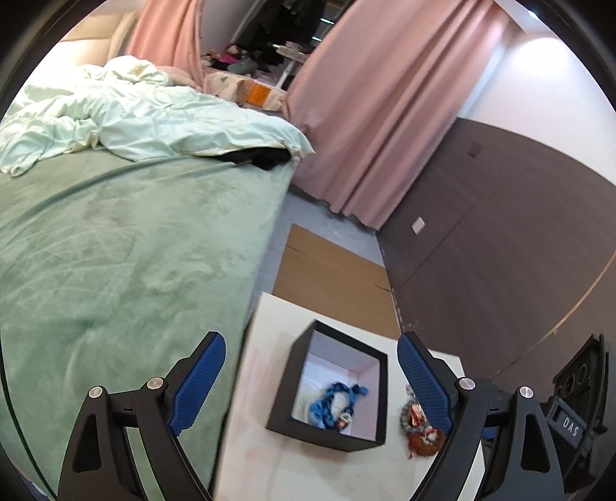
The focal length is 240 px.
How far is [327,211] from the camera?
1693mm

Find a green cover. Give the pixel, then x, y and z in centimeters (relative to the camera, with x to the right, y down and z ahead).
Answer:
(116,250), at (-24.6, -2.2, 22.6)

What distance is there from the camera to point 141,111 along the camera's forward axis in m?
0.41

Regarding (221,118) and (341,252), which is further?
(341,252)

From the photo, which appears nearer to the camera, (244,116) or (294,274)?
(244,116)

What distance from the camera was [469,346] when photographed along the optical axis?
2.266 feet

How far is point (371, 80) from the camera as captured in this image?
1065 mm

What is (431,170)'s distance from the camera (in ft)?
4.37

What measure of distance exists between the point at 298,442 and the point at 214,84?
1.81 m

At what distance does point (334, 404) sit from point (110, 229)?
1.208 feet

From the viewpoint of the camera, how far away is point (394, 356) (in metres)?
0.34

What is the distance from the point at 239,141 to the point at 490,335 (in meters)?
1.00

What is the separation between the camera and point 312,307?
0.95 meters

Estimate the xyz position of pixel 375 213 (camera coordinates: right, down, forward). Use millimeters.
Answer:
(465, -384, 1609)

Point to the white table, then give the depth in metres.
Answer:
[250, 424], 0.182 metres

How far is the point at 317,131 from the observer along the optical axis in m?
1.29

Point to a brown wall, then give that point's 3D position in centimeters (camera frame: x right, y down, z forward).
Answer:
[501,231], at (77.3, -14.8, 72.2)

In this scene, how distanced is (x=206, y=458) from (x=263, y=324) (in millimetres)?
169

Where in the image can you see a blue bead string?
(335,401)

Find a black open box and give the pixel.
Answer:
(293, 370)

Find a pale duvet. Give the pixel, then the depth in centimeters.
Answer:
(135, 115), 36.6 centimeters

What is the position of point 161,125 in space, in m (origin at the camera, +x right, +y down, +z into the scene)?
(-0.372, -0.358, 0.431)

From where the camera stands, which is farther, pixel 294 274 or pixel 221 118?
pixel 294 274
